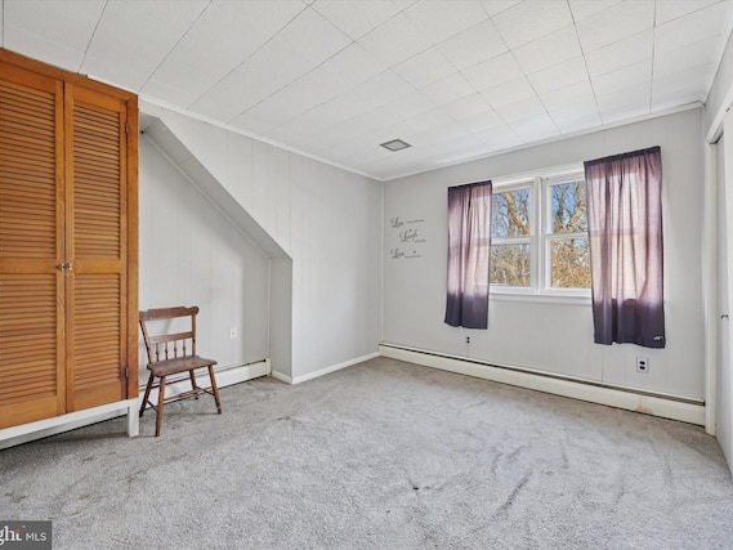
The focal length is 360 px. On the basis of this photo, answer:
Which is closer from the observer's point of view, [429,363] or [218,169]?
[218,169]

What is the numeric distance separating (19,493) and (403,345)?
3.43 metres

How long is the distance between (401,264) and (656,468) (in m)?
3.04

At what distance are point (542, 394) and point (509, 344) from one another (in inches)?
21.9

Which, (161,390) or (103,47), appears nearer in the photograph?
(103,47)

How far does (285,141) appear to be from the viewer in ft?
11.2

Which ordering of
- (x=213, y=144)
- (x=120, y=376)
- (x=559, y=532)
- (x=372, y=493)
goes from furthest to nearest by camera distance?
(x=213, y=144) → (x=120, y=376) → (x=372, y=493) → (x=559, y=532)

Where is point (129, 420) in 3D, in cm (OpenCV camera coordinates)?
(-158, 98, 243)

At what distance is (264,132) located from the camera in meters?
3.20

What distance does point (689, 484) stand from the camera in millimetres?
1855

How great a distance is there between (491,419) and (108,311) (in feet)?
9.13

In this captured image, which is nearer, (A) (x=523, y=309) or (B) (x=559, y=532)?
(B) (x=559, y=532)

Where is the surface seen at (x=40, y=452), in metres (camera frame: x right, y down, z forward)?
(-1.99, 1.09, 2.23)

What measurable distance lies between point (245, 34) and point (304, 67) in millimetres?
392

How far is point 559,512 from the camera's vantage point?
168 centimetres

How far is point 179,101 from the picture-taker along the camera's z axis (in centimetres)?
265

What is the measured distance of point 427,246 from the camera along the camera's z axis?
424cm

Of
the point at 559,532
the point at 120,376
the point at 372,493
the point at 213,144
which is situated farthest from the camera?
the point at 213,144

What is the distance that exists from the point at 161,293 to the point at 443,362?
114 inches

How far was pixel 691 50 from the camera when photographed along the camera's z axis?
76.3 inches

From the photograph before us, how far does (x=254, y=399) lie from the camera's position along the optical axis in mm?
3127

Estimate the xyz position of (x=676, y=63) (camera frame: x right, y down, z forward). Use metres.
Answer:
(1.84, -1.25, 2.06)

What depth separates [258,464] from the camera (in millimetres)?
2116
